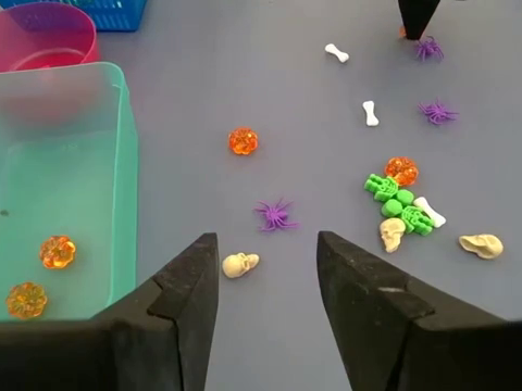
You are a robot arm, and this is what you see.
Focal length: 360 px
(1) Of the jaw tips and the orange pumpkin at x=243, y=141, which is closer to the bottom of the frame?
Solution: The jaw tips.
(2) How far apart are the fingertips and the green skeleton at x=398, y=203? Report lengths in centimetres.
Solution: 18.0 centimetres.
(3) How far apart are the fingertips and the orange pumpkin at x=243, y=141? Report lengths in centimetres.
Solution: 19.1 centimetres.
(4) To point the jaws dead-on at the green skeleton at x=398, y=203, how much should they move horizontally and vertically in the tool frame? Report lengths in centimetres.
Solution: Right: 10.8 centimetres and down: 3.9 centimetres.
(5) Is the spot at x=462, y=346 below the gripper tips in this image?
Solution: Yes.
